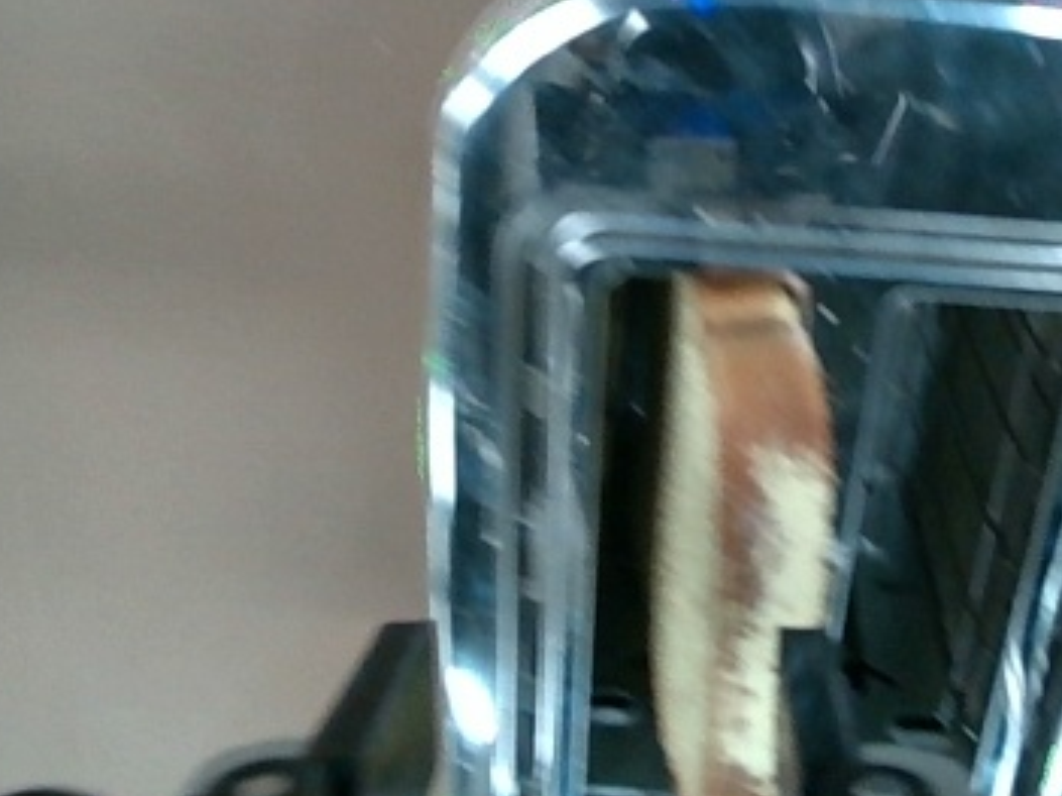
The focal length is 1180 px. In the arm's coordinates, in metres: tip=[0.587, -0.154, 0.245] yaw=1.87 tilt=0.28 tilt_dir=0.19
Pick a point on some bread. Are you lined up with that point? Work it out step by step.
Bread: at (745, 500)
Going straight down, the gripper lands at: (640, 432)
Gap right in the picture ~ 0.019 m
Gap up in the picture ~ 0.012 m, after correcting for the viewing angle (in raw pixels, the point is below the landing spot)
Picture right, in the arm's axes = (cos(yaw), sin(yaw)) = (cos(1.87), sin(1.87)) = (-0.295, 0.956)
Picture up, in the arm's axes = (-sin(yaw), cos(yaw)) = (-0.956, -0.295)
Move = gap right * picture right + gap up * picture up = 0.019 * (-0.295, 0.956) + 0.012 * (-0.956, -0.295) = (-0.017, 0.015) m
Goal = tip + move = (0.587, -0.154) + (-0.017, 0.015) = (0.570, -0.139) m
Length of the move = sqrt((-0.017)**2 + 0.015**2) = 0.023 m
Lined up (within 0.02 m)? 0.023 >= 0.02, so no
